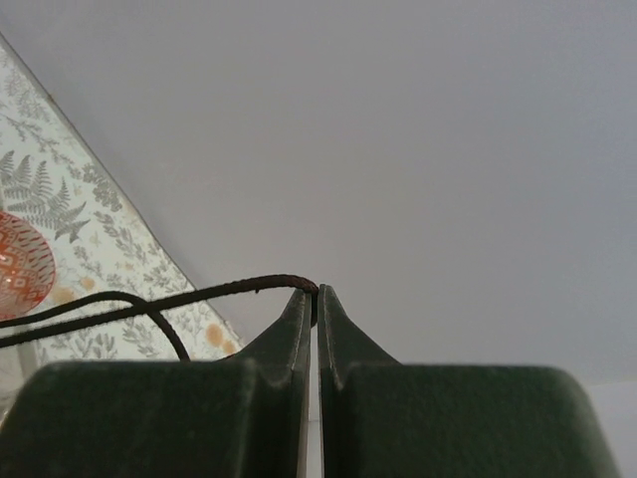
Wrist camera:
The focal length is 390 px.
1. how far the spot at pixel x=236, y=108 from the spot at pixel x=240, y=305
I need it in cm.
34.7 cm
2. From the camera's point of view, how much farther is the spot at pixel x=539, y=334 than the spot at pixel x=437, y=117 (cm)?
Approximately 11.1 cm.
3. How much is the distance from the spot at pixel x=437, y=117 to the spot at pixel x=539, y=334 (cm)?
I get 36.6 cm.
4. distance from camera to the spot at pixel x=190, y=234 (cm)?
It's 65.9 cm away.
